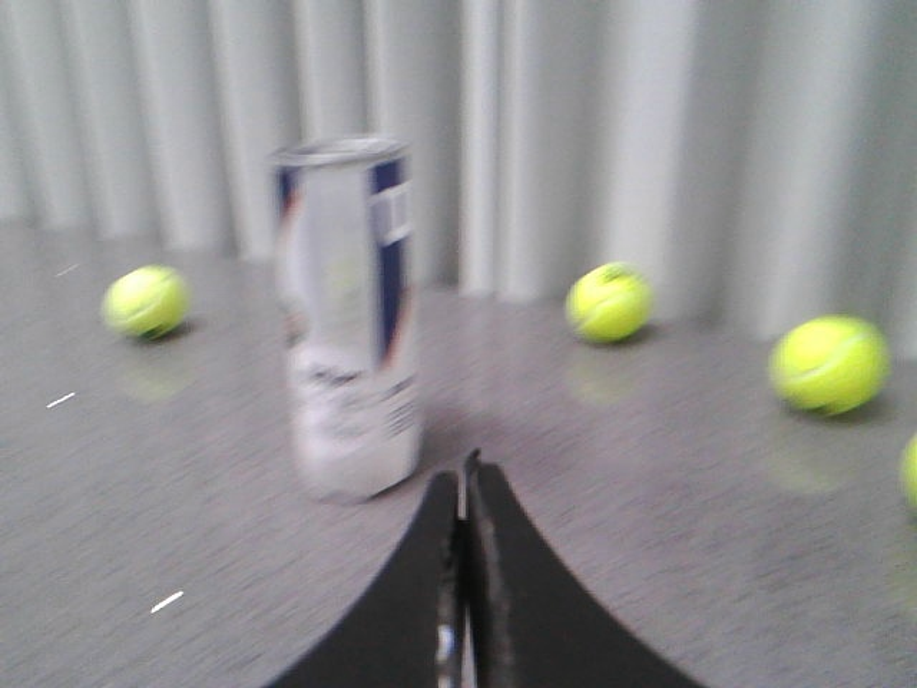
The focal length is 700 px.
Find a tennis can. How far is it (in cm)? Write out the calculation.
Location: (346, 275)
Opposite edges: (285, 322), (416, 315)
Apparent size = sqrt((416 - 285)^2 + (322 - 315)^2) = 131 px
True size: about 7.6 cm
Distance from the camera = focal length * true size / apparent size = 700 * 7.6 / 131 = 40.6 cm
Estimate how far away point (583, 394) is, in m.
0.56
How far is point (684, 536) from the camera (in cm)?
39.7
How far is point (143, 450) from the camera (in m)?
0.51
